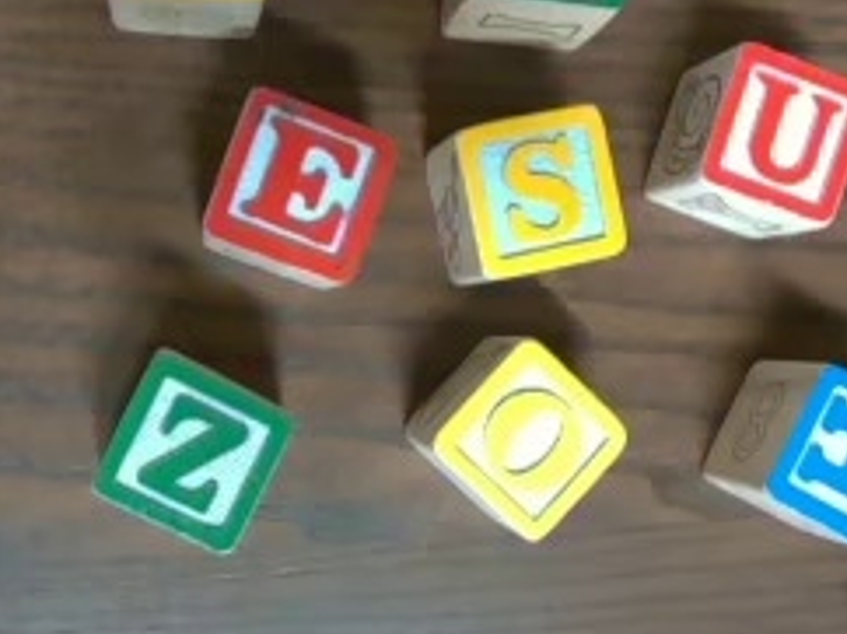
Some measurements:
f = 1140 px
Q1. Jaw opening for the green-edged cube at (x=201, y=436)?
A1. In reality, the green-edged cube at (x=201, y=436) is 0.030 m wide.

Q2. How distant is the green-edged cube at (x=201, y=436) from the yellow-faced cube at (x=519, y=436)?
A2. The distance of the yellow-faced cube at (x=519, y=436) from the green-edged cube at (x=201, y=436) is about 0.062 m.

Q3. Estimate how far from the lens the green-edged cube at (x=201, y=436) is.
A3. In camera coordinates, the green-edged cube at (x=201, y=436) has a depth of 0.215 m.

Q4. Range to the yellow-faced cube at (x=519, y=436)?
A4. The yellow-faced cube at (x=519, y=436) has a depth from the camera of 0.222 m.

